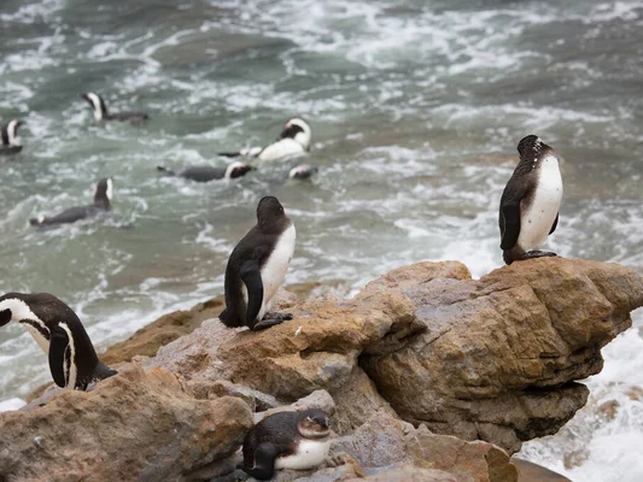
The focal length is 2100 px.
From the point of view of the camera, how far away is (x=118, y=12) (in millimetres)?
48218

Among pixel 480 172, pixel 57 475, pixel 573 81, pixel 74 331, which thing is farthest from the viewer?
pixel 573 81

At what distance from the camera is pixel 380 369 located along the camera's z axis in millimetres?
13816

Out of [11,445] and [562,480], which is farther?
[562,480]

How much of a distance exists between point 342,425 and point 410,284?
8.78ft

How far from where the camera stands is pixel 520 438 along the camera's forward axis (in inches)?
569

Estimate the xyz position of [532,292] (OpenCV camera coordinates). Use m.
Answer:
(1.41, 0.34, 14.04)

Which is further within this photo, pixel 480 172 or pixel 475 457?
pixel 480 172

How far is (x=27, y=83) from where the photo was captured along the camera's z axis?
133ft

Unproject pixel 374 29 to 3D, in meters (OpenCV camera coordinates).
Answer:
(1.11, -4.43, 43.98)

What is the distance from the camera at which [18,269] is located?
25.6m

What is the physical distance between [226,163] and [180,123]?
3.77 meters

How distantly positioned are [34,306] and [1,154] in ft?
62.6

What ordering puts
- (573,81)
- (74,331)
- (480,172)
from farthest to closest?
(573,81)
(480,172)
(74,331)

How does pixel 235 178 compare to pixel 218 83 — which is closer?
pixel 235 178

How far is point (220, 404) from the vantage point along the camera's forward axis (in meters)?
10.9

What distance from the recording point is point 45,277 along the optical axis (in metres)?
25.3

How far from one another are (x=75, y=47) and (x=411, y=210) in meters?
18.6

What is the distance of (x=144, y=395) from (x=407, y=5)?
3707 centimetres

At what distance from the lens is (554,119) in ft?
108

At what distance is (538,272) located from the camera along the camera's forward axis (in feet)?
46.3

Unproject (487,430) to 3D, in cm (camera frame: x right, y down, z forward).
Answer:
(111, 127, 1402)

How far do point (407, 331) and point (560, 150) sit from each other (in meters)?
16.8
